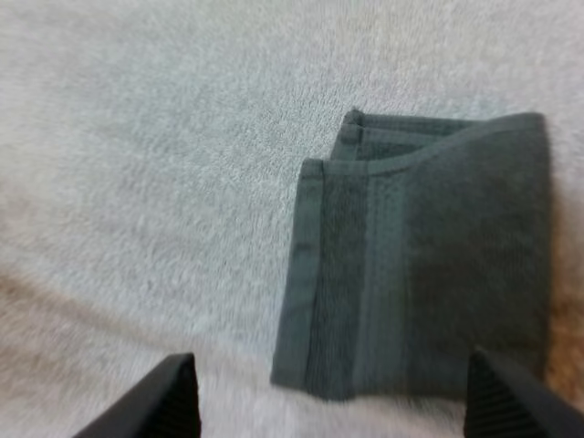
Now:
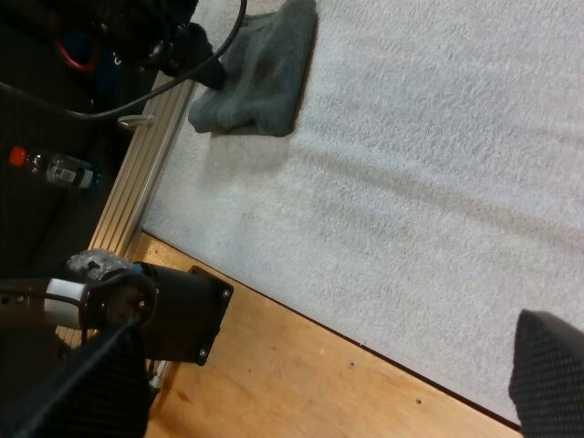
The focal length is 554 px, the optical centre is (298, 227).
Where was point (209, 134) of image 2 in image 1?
out of view
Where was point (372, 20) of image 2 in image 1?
[119, 91]
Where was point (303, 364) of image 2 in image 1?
out of view
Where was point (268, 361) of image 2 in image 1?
out of view
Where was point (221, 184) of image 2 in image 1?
out of view
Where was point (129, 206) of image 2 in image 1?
out of view
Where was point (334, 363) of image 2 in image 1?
out of view
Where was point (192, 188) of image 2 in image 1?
out of view
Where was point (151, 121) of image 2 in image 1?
out of view
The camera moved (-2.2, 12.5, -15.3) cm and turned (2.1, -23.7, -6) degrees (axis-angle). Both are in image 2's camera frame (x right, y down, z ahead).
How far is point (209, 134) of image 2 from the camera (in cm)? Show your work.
In image 1: out of view, so can't triangulate
Depth by eye ~ 71.1 cm
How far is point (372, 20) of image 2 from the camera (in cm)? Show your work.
In image 1: (119, 91)
Lens distortion: small
Corrected for the turn = (119, 91) rotated by (-2.1, 23.7, 6) degrees = (368, 112)
Parallax in y = 112 - 20 = 92 px
Pixels from centre = 112 - 227 = -115 px
Depth = (focal length * move down - pixels from centre * move ahead) / parallax = (554 * 12.5 - (-115) * (-15.3)) / 92 = (6925 - 1759.5) / 92 = 5165.5 / 92 = 56.1 cm
